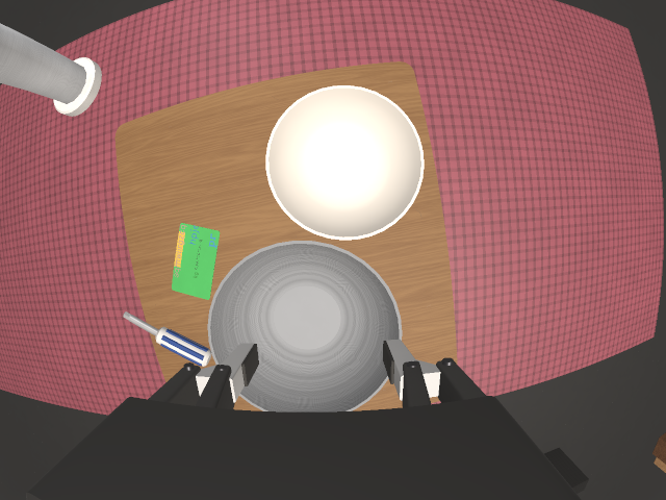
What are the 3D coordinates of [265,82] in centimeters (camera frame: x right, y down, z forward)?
(-8.0, -20.0, 34.7)

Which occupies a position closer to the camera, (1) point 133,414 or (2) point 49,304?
(1) point 133,414

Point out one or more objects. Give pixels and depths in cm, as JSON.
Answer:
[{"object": "card", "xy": [195, 260], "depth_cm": 36.8}, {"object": "bowl", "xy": [306, 326], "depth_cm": 37.5}, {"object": "screwdriver", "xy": [175, 342], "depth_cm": 35.6}]

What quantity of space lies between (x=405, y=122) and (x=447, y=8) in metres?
0.214

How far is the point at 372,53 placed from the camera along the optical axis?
0.346 metres

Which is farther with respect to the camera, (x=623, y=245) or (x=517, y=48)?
(x=623, y=245)

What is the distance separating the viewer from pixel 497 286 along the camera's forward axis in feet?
1.247

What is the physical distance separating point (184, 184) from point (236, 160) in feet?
0.235

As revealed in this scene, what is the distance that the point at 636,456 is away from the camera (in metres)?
1.262

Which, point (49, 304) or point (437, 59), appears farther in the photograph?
point (49, 304)

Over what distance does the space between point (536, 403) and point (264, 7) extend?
64.68 inches

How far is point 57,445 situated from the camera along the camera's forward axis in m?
1.146

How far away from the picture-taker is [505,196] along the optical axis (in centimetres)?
36.8

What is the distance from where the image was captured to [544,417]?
1160 mm

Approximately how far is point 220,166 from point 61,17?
5.625ft

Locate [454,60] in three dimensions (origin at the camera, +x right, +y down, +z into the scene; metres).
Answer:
(0.156, -0.243, 0.348)

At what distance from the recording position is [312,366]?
373 mm

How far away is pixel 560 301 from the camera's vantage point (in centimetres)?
38.5
